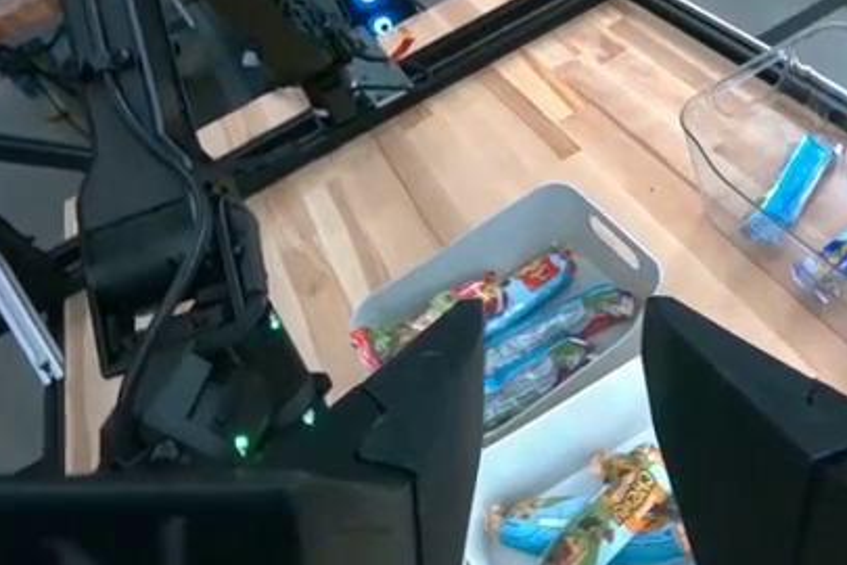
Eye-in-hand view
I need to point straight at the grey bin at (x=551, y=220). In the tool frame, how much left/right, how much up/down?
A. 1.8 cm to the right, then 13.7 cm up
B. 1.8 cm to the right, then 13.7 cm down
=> B
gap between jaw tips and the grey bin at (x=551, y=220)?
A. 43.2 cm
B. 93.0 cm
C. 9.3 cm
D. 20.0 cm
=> A
